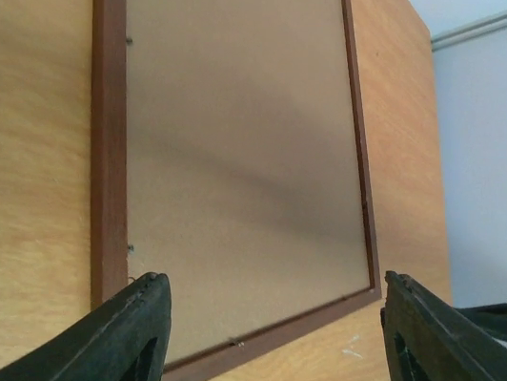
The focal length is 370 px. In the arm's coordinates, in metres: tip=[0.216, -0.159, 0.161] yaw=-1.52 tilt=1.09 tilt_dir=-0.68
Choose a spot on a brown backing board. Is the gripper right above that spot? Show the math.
Brown backing board: pixel (189, 371)
Where the gripper would land: (39, 274)
Error right in the image ≈ 0.097 m
Error up in the image ≈ -0.062 m
Image right, in the arm's axes = (cos(yaw), sin(yaw)) = (cos(-1.52), sin(-1.52)) = (0.051, -0.999)
Image up, in the arm's axes = (-sin(yaw), cos(yaw)) = (0.999, 0.051)
Move = error right · image right + error up · image up = 0.097 · (0.051, -0.999) + (-0.062) · (0.999, 0.051) = (-0.057, -0.100) m
Target = tip + move = (0.216, -0.159) + (-0.057, -0.100) = (0.159, -0.259) m
Length of the move = √((-0.057)² + (-0.100)²) = 0.115 m
Lined up (within 0.02 m)? 0.115 ≥ 0.02, so no
